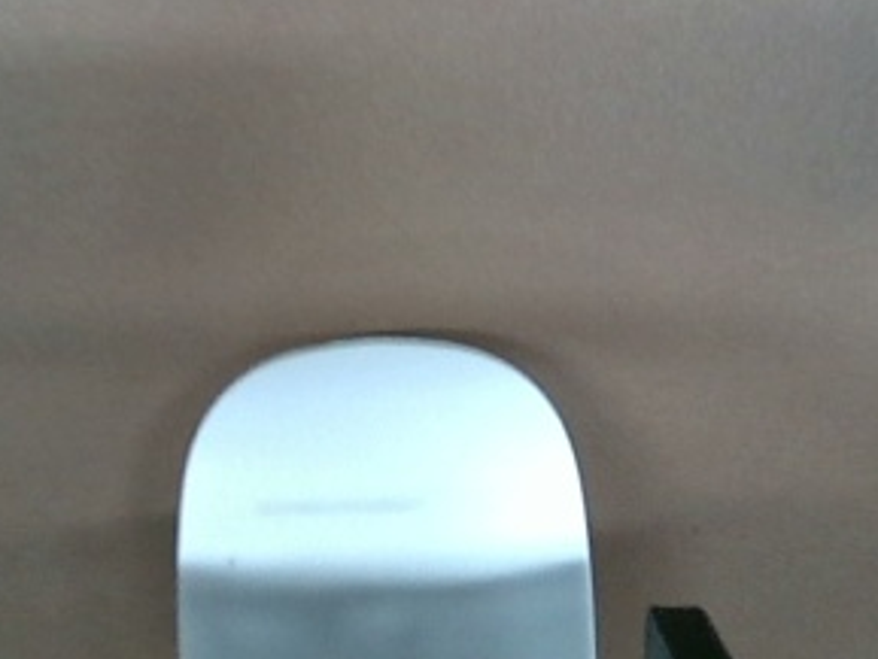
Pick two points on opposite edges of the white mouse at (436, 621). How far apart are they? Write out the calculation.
True span ≈ 5.9 cm
Endpoints: (180, 621), (590, 621)
Span in pixels = 590 - 180 = 410 px
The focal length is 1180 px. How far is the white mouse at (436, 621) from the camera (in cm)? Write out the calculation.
Distance from the camera = focal length · true span / span in pixels = 1180 · 5.9 / 410 = 17.0 cm
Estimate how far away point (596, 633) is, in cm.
18.4
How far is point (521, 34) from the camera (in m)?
0.170
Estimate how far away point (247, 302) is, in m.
0.176
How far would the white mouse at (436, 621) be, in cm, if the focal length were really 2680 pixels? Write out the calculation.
Distance from the camera = focal length · true span / span in pixels = 2680 · 5.9 / 410 = 38.6 cm
